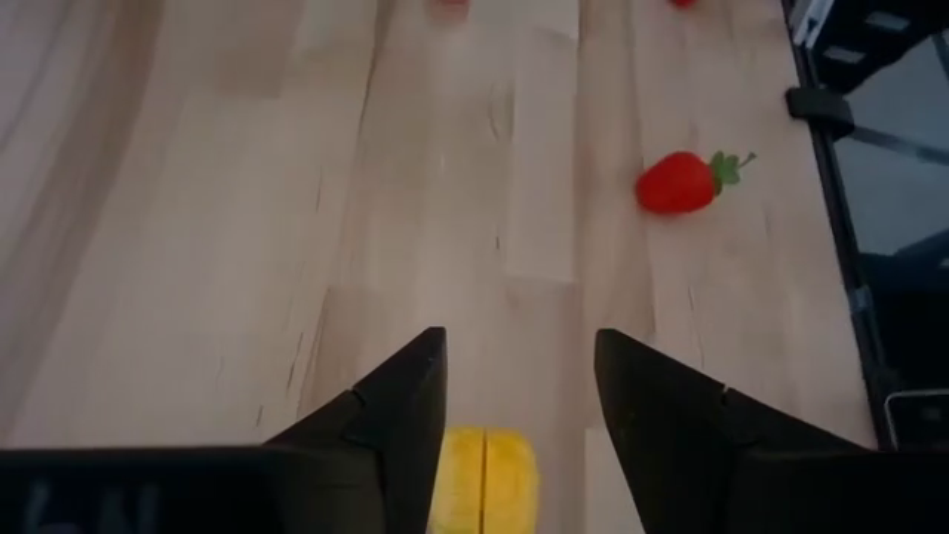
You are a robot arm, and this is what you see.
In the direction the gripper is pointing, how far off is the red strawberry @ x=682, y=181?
0.195 m forward.
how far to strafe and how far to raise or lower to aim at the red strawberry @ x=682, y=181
0.113 m to the right and 0.008 m up, then it's aligned.
